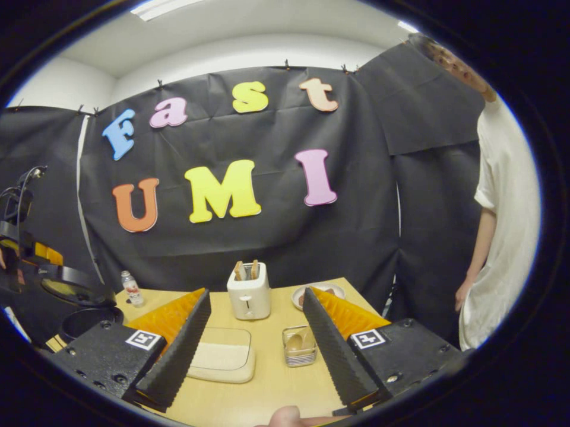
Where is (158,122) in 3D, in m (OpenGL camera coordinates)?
(-0.666, 0.589, -0.760)

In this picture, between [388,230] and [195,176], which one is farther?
[388,230]

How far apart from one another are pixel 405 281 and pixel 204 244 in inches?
44.19

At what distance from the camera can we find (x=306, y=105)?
2.943ft

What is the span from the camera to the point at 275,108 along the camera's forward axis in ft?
2.883

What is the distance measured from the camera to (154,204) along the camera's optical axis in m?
0.793

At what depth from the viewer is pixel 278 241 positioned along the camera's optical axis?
0.882 m

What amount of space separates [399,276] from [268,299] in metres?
0.822

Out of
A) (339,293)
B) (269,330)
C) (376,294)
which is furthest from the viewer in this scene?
(376,294)

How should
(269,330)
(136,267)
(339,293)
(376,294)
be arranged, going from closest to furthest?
(269,330), (339,293), (136,267), (376,294)

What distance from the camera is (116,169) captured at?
0.697 meters

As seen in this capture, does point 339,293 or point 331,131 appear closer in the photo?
point 339,293

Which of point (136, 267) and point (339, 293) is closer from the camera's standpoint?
point (339, 293)

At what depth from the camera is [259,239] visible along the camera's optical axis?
2.872 feet

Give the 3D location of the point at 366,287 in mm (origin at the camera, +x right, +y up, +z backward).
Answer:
(481, -466, -942)

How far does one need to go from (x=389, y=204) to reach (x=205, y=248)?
99.3 centimetres

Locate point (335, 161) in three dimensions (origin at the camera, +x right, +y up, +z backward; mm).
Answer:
(261, 298, -909)

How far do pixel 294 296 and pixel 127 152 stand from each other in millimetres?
1165

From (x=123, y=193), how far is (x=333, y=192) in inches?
42.99

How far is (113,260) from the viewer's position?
690 millimetres

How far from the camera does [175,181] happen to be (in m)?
0.823

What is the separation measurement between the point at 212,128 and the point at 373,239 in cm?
106.5

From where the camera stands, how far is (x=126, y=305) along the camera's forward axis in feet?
1.704
